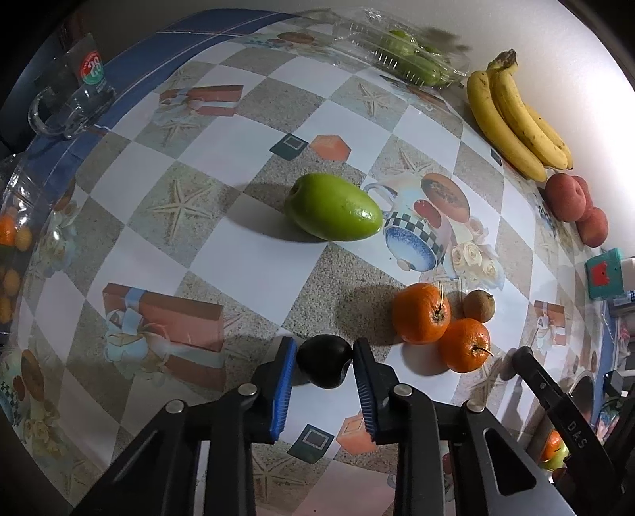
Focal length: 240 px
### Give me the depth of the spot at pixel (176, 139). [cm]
about 14.8 cm

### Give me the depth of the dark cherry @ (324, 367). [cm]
about 11.6 cm

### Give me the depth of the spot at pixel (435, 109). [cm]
about 20.7 cm

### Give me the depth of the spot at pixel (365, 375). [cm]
about 8.9 cm

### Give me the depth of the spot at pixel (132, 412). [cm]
about 10.5 cm

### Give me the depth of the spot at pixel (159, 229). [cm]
about 13.4 cm

